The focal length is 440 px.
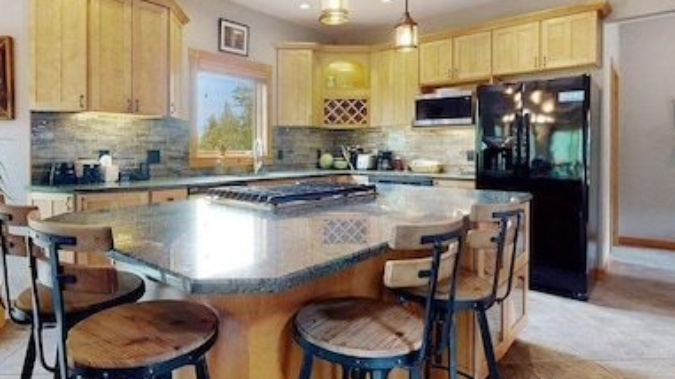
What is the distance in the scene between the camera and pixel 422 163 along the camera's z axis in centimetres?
488

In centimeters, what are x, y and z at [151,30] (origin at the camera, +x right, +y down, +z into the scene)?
(-150, -127, 327)

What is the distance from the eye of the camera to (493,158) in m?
3.99

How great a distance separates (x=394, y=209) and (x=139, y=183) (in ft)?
7.27

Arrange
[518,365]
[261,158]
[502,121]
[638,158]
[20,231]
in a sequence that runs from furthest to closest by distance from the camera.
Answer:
1. [638,158]
2. [261,158]
3. [502,121]
4. [518,365]
5. [20,231]

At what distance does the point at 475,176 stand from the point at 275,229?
3007mm

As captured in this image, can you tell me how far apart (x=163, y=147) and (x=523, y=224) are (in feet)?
9.92

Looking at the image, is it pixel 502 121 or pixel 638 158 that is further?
pixel 638 158

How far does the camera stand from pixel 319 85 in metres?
5.09

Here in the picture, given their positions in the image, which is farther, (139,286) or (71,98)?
(71,98)

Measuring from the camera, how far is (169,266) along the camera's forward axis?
3.51 feet

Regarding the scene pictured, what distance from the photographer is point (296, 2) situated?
14.4 ft

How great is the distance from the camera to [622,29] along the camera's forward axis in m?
5.55

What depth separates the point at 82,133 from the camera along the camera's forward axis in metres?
3.26

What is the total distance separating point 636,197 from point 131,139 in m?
5.90

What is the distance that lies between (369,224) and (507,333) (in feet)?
4.47

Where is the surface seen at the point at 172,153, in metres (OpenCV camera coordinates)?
(-1.57, -0.35, 3.96)

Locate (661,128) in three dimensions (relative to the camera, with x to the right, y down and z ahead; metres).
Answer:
(3.84, -0.76, 5.53)

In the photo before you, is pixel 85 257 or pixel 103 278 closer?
pixel 103 278

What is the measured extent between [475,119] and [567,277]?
1.52 m

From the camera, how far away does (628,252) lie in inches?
215

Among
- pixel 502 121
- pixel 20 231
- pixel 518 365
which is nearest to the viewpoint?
pixel 20 231

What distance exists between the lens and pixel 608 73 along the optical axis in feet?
13.8
